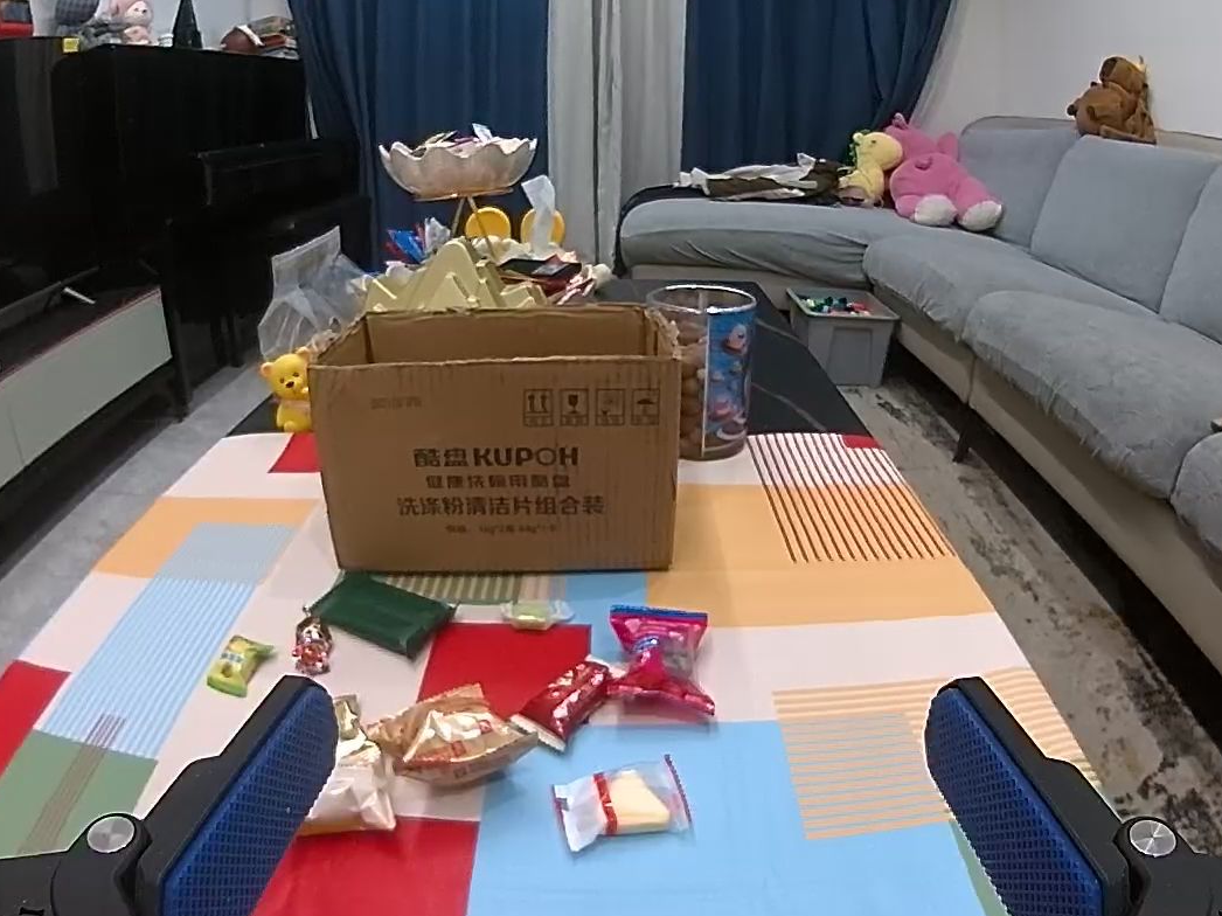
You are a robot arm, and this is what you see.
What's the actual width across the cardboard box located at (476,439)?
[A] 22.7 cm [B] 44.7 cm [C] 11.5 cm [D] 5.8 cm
A
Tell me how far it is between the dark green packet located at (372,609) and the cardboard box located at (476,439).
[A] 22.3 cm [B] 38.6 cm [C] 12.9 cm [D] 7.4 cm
C
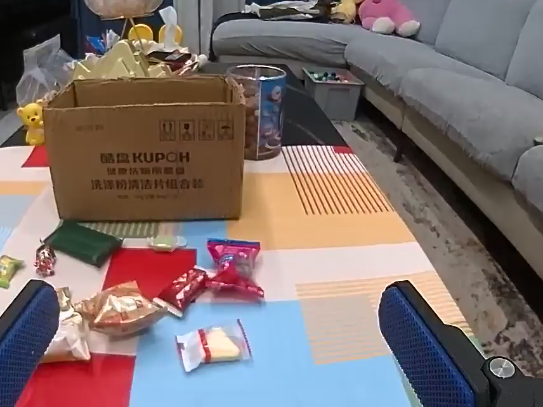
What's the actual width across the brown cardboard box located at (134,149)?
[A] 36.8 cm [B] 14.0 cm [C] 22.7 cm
C
